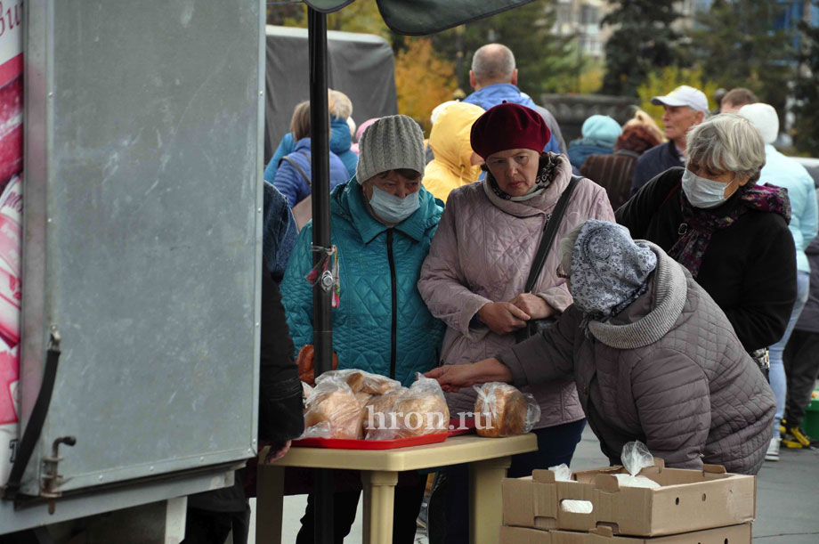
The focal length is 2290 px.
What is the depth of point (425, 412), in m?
6.37
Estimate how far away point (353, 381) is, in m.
6.68
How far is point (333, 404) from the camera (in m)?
6.41
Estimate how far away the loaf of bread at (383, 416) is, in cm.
644.1
